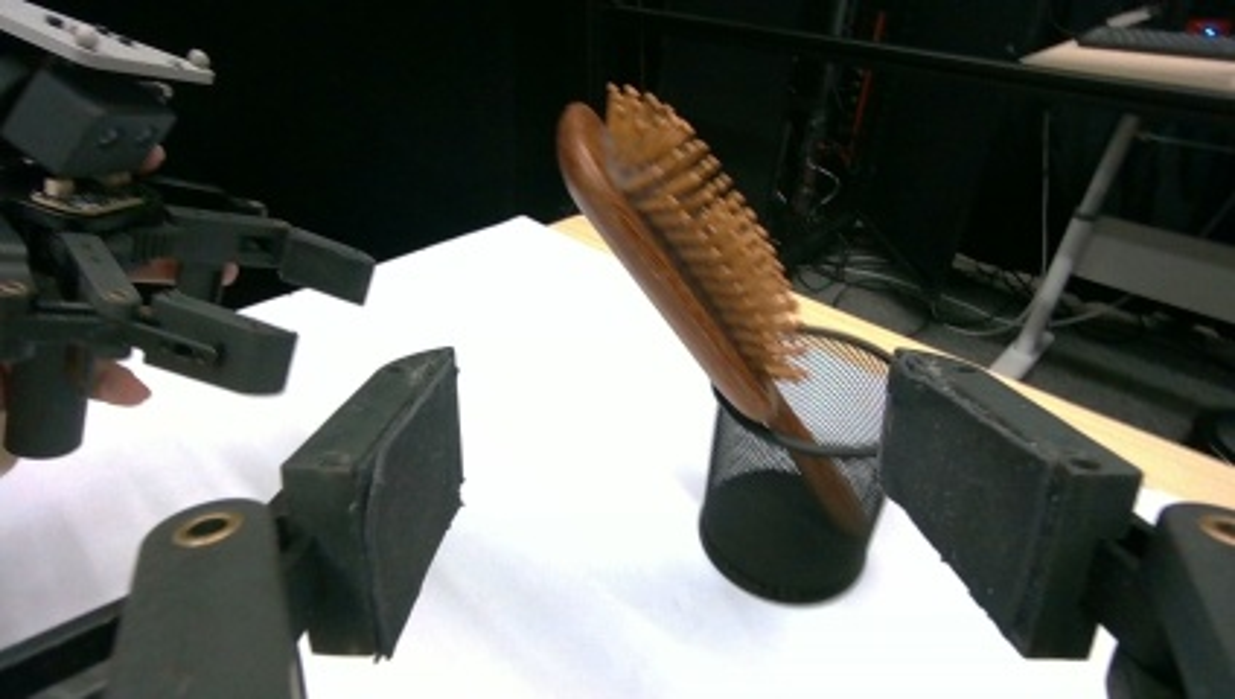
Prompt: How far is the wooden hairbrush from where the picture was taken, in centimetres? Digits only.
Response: 18.9

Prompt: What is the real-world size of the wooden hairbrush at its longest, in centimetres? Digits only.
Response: 11.6

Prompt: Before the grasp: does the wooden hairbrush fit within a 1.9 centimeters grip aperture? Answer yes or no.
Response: No

